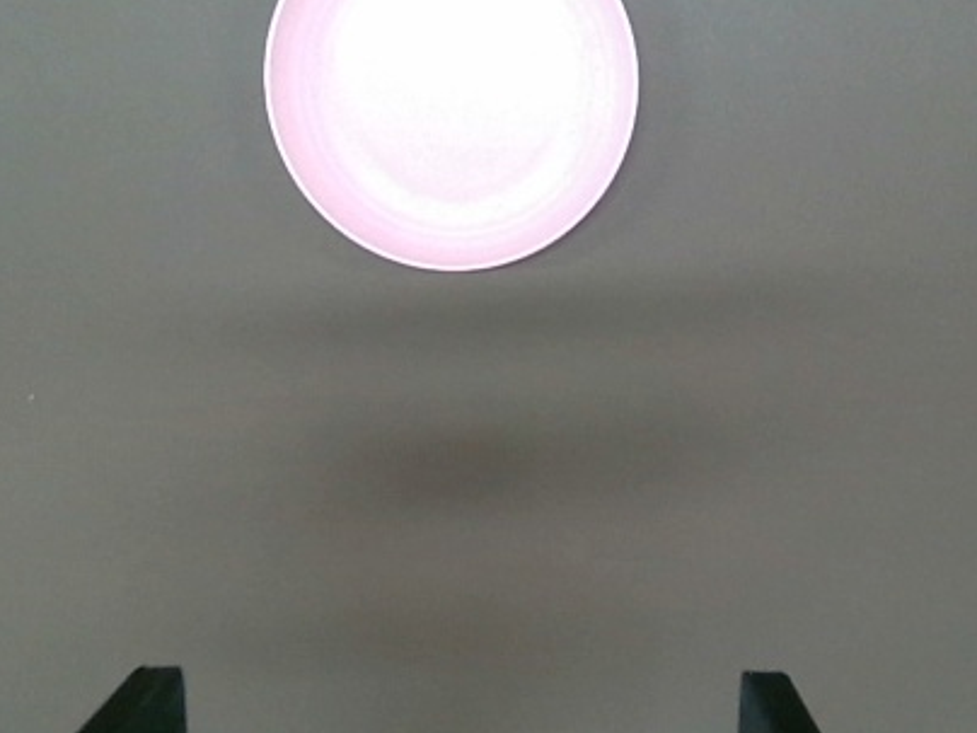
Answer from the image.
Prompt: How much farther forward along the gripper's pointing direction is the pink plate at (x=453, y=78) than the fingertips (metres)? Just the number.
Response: 0.358

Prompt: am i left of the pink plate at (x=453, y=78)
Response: no

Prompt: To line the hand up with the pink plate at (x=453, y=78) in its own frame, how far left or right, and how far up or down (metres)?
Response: 0.029 left; 0.171 up

